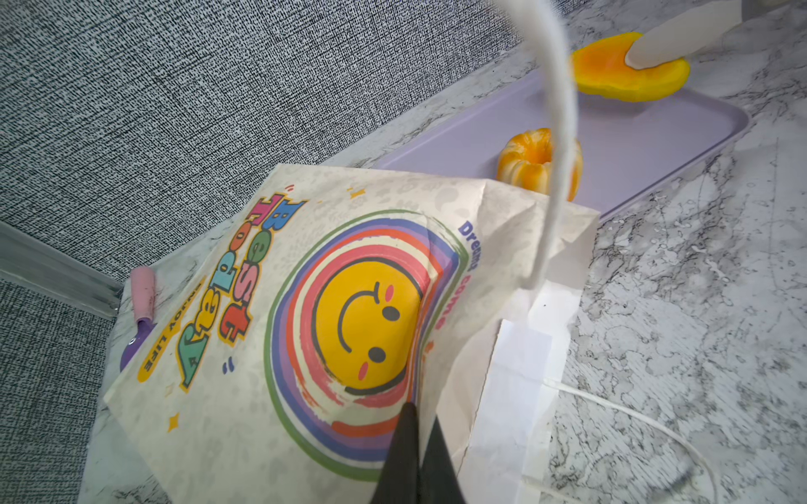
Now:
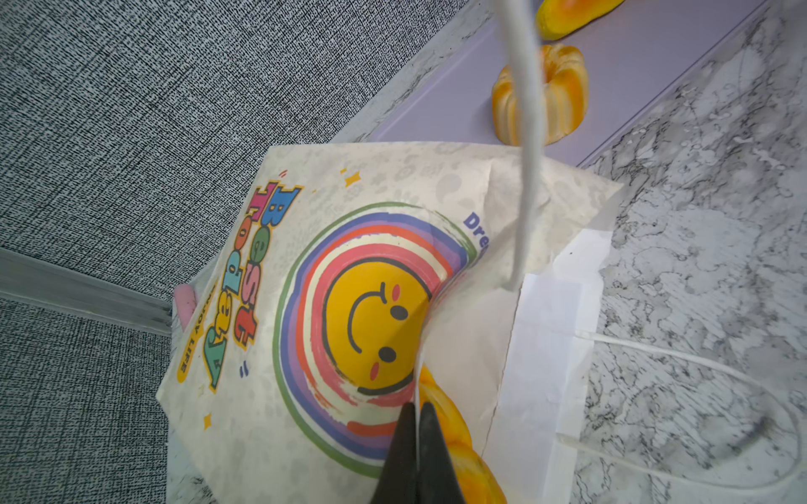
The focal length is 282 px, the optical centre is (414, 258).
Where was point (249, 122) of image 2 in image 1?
[256, 119]
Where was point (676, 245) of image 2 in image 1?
[641, 328]
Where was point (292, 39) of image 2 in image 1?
[317, 54]
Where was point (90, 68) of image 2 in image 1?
[101, 29]
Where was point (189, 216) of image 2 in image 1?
[167, 196]
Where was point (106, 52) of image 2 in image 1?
[123, 18]
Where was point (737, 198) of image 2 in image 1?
[692, 298]
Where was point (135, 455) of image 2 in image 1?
[42, 454]
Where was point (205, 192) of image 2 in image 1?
[192, 176]
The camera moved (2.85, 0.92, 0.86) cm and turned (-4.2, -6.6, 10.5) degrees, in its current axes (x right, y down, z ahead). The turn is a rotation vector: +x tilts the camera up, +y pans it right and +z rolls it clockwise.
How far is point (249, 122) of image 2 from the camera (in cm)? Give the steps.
In image 1: (256, 119)
Lens distortion: small, but non-square pixels can throw off triangulation
Depth by eye ≈ 44.9 cm
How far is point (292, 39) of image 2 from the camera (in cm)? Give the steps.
In image 1: (317, 54)
Lens distortion: small, but non-square pixels can throw off triangulation
Depth by eye ≈ 42.2 cm
